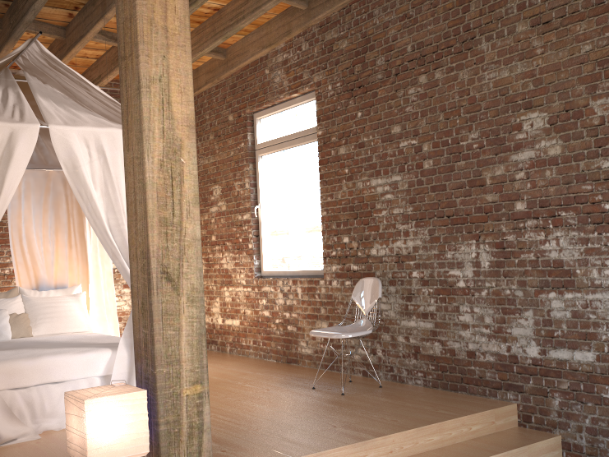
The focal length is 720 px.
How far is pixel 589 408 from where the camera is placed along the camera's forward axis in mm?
4518

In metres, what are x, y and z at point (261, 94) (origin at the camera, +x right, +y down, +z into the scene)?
(-0.45, -1.40, 7.70)

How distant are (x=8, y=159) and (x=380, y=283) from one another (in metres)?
2.96

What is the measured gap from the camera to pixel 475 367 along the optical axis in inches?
209

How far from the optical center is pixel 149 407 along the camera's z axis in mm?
3637

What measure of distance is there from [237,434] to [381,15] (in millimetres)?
3611

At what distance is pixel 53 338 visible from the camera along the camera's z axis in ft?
20.9

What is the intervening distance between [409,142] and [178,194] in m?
2.67

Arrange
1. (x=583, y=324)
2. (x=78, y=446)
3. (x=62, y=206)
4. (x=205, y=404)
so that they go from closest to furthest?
1. (x=78, y=446)
2. (x=205, y=404)
3. (x=583, y=324)
4. (x=62, y=206)

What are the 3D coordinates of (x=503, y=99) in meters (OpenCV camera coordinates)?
(1.38, -0.89, 5.07)

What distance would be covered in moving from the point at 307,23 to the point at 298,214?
184 centimetres

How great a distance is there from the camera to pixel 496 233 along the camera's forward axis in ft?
16.8

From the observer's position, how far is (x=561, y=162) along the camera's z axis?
15.4 feet

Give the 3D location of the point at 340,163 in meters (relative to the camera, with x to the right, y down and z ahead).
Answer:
(0.33, -0.59, 6.61)

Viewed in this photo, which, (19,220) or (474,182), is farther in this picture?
(19,220)

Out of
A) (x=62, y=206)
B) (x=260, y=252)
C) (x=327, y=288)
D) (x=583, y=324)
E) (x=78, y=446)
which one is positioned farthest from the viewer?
(x=260, y=252)

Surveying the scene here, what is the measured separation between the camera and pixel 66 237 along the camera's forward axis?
287 inches

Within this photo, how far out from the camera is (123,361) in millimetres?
5260

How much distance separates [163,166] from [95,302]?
144 inches

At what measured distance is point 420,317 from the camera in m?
5.78

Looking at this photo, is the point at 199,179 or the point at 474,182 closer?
the point at 474,182

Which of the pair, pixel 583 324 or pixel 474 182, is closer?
pixel 583 324

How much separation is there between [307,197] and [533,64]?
289 centimetres
